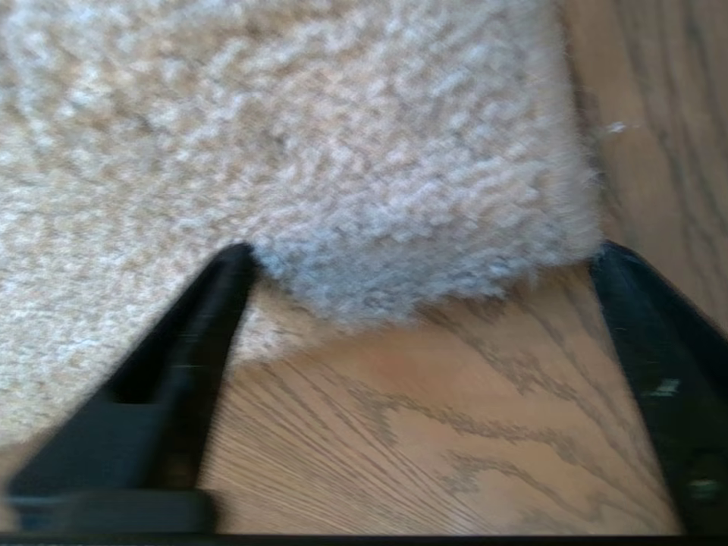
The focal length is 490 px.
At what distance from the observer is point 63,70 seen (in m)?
0.090

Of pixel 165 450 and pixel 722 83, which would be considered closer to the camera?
pixel 165 450

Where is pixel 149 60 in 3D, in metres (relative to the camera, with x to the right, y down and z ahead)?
(-0.039, -0.039, 0.090)

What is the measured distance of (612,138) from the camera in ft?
0.354

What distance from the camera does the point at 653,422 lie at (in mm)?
88

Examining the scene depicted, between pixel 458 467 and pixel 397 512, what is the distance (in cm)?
7.6

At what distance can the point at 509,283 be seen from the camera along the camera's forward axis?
0.138 metres

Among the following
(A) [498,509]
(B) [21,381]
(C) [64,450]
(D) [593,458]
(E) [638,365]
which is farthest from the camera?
(A) [498,509]

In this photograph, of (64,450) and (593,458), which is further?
(593,458)

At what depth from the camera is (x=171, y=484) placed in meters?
0.077

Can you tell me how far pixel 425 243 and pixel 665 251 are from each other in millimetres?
70

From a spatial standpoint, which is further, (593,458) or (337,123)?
(593,458)

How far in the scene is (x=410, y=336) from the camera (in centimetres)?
16.4

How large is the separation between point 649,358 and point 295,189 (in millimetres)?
81

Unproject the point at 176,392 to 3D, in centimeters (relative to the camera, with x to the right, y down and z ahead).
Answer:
(-3.2, 2.0, 8.3)

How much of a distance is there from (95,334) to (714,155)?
173 millimetres

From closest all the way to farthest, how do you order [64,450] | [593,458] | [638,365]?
[64,450] < [638,365] < [593,458]

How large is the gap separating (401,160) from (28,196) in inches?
3.29

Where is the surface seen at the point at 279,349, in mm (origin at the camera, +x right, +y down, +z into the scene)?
(-28, 25, 161)

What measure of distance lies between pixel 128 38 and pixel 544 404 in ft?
0.620

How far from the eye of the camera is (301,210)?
0.385ft

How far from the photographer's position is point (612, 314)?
11.1cm

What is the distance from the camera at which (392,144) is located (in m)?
0.104
